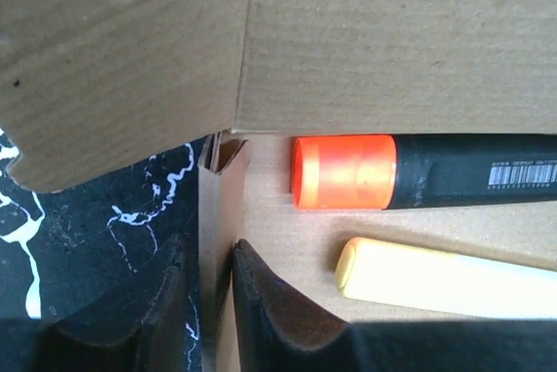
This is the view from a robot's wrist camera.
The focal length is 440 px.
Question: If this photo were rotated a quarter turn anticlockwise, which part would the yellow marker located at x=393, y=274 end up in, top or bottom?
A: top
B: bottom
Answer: A

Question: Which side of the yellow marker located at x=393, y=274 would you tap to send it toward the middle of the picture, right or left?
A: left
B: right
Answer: B

